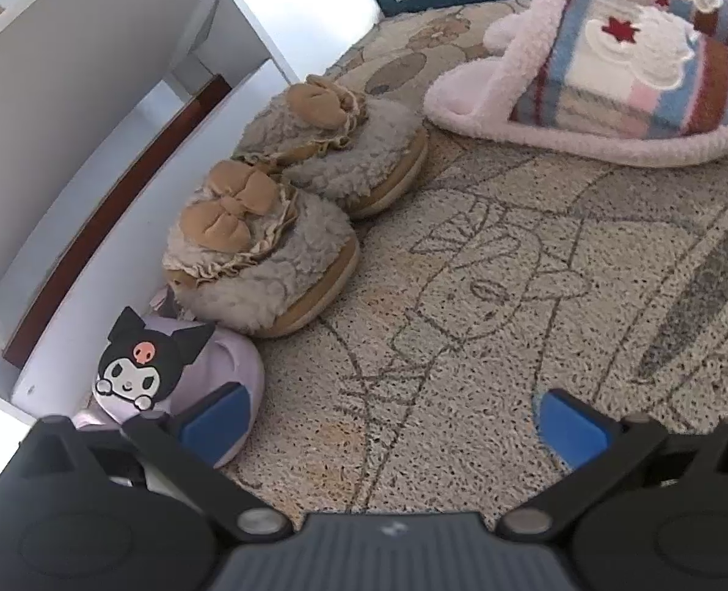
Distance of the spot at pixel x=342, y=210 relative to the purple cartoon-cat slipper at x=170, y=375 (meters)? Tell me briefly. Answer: ~0.157 m
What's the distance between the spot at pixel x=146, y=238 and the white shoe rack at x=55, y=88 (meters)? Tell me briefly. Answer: 0.186 m or so.
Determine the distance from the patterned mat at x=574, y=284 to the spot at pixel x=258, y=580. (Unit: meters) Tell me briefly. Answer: 0.223 m or so.
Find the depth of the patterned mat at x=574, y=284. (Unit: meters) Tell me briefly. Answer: 0.226 m from the camera.
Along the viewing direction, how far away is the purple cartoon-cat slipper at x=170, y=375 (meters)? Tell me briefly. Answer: 0.258 m.
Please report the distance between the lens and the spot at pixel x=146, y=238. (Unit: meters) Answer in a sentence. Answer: I'd estimate 0.419 m.
